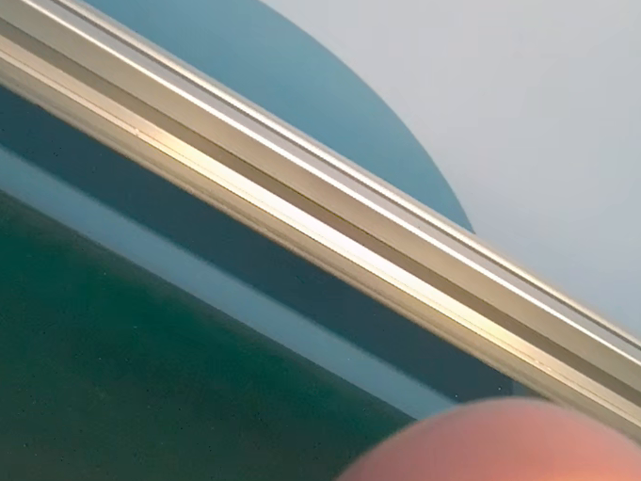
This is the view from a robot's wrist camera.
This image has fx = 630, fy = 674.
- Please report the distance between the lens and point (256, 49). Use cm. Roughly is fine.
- 24 centimetres
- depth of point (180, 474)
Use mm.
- 206 millimetres
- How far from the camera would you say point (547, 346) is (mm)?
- 251 millimetres
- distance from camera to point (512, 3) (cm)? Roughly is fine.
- 23 centimetres
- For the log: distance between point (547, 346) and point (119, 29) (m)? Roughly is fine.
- 0.19 metres
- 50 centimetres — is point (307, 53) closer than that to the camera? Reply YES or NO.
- YES
